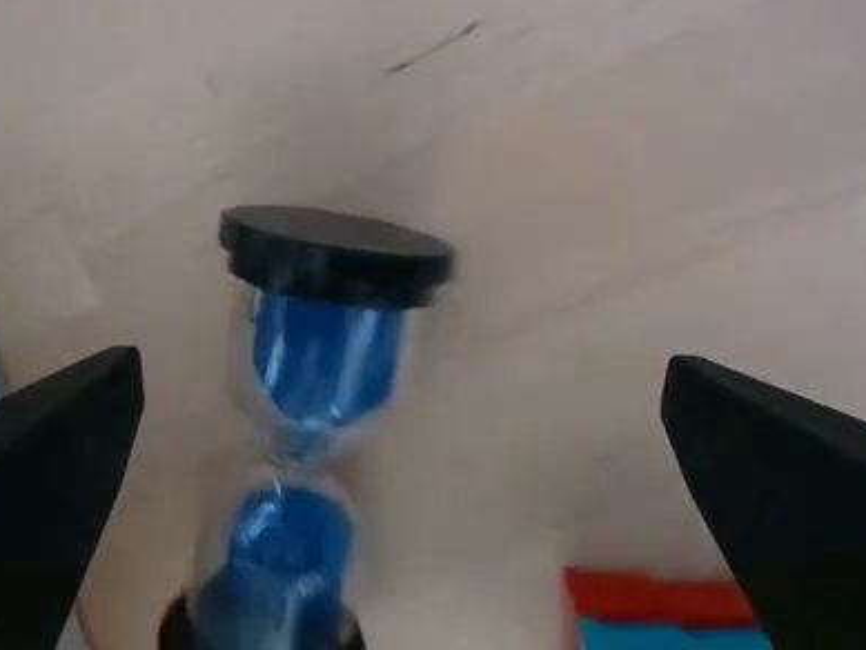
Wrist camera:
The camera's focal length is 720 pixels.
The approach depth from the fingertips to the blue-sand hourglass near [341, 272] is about 2.1 cm.
